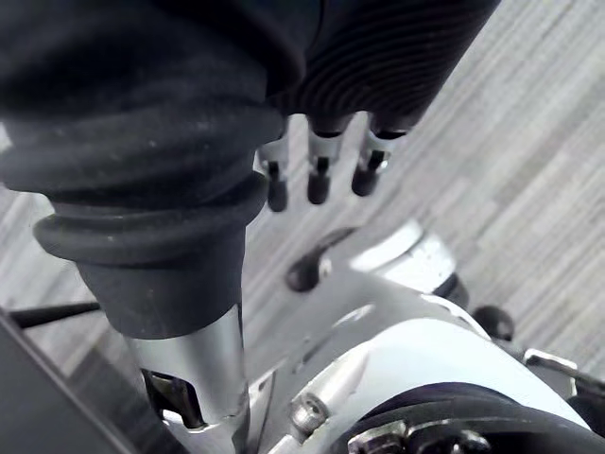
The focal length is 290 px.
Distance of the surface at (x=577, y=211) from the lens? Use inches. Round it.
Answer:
19 in
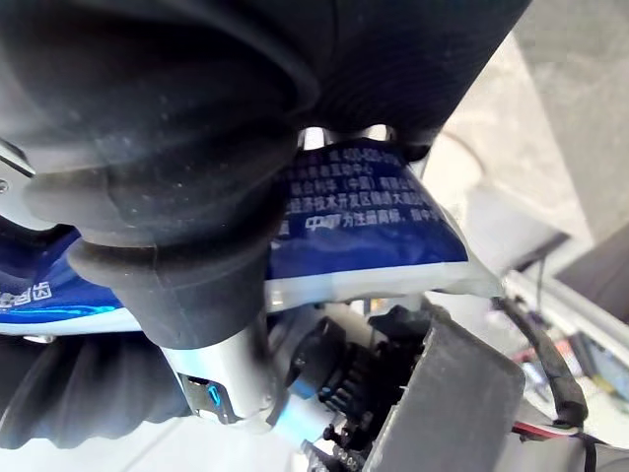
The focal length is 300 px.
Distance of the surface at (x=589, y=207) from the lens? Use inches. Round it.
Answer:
11 in
